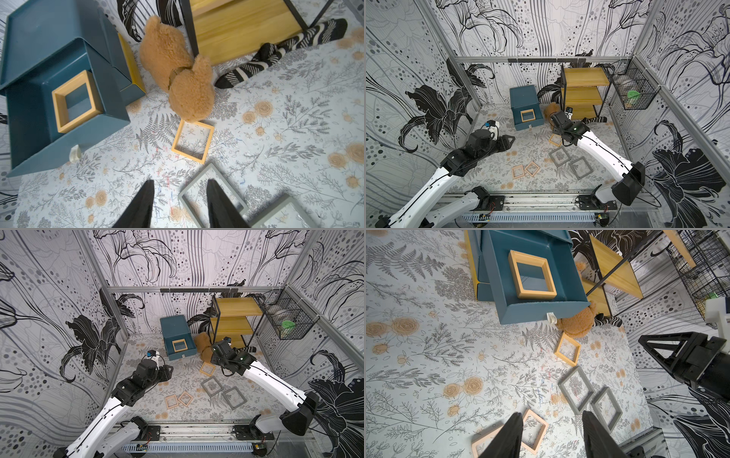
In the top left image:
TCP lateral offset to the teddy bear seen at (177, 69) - Left by 1 cm.
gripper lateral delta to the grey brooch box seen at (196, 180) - Right by 4 cm.
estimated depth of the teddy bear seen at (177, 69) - 29 cm.
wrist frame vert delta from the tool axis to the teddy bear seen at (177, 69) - Up by 4 cm.
